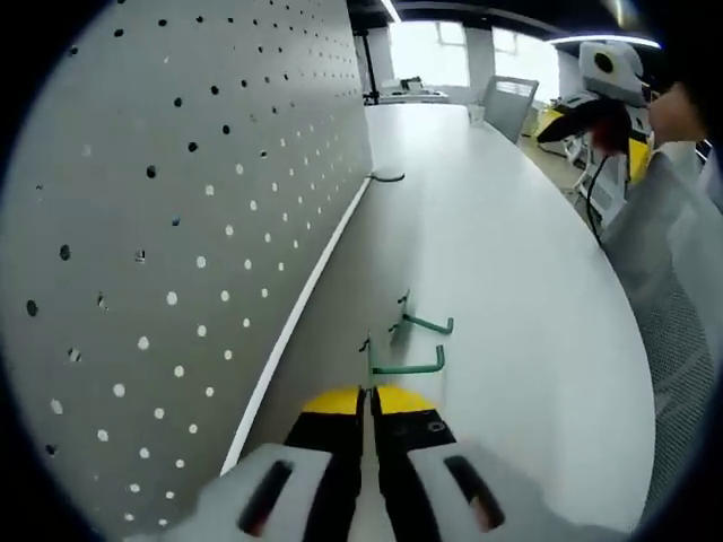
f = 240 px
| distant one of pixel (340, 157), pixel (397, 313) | pixel (340, 157) |
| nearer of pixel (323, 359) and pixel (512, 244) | pixel (323, 359) |
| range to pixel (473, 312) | 17.6 cm |
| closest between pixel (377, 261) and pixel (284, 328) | pixel (284, 328) |
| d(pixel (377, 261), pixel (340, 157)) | 13.2 cm |
